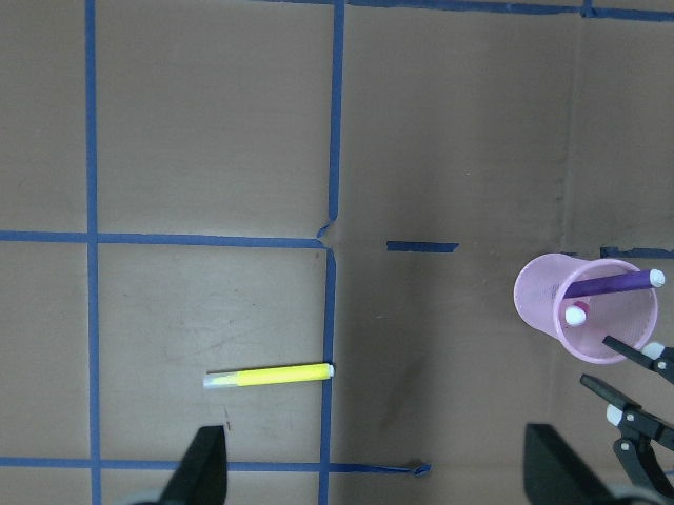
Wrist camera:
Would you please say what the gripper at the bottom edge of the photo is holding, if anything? Nothing
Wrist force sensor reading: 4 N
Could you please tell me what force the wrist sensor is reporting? 4 N
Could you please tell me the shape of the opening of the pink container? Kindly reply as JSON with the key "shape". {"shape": "round"}
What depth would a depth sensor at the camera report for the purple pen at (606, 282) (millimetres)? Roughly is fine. approx. 415 millimeters
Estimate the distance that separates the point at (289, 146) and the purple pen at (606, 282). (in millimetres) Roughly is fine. approx. 314 millimeters
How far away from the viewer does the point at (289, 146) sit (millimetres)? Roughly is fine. approx. 483 millimeters
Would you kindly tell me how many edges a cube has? 12 edges
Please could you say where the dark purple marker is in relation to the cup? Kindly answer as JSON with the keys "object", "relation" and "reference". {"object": "dark purple marker", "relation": "in", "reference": "cup"}
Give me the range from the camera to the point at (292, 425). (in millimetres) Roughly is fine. approx. 510 millimeters
